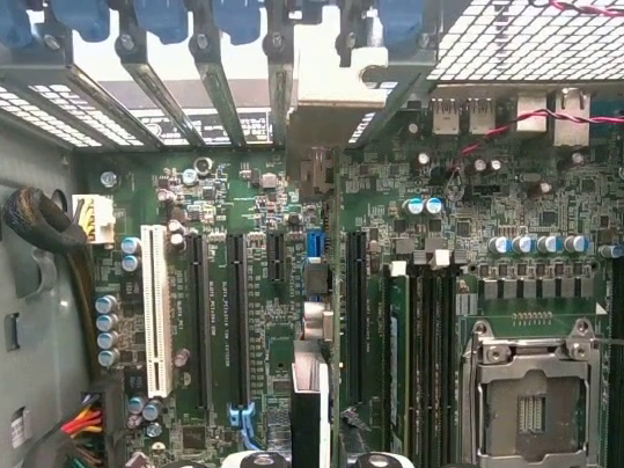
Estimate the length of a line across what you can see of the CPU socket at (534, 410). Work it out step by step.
Actual size ≈ 7.6 cm
Endpoints: (463, 410), (599, 410)
Size in the image = 599 − 463 = 136 px
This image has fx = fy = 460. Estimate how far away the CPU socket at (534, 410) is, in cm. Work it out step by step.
Distance = focal length × actual size / size in the image = 460 × 7.6 / 136 = 25.7 cm
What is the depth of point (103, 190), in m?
0.233
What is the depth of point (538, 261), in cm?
24.0
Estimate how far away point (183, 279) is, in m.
0.236
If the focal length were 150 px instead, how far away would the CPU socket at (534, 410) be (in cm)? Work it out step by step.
Distance = focal length × actual size / size in the image = 150 × 7.6 / 136 = 8.4 cm
